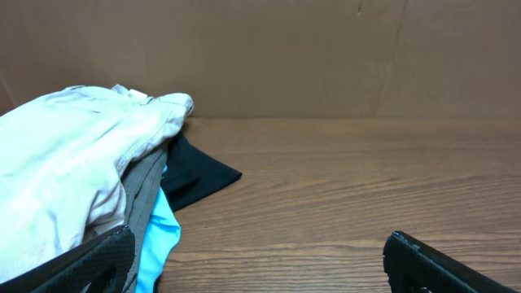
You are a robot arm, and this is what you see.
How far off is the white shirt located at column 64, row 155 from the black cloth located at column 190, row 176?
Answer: 15.9 cm
